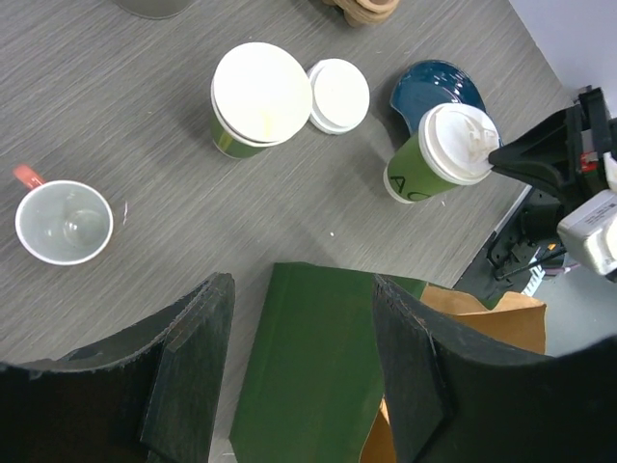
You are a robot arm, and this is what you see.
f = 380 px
| point (457,432) z distance from camera | 6.8 centimeters |
| point (93,352) z-depth | 7.2 centimeters |
| point (123,36) depth value | 40.6 centimeters |
| more distant of point (547,163) / point (315,27) | point (315,27) |
| point (91,347) z-depth | 7.7 centimeters |
| point (113,312) depth value | 38.8 centimeters |
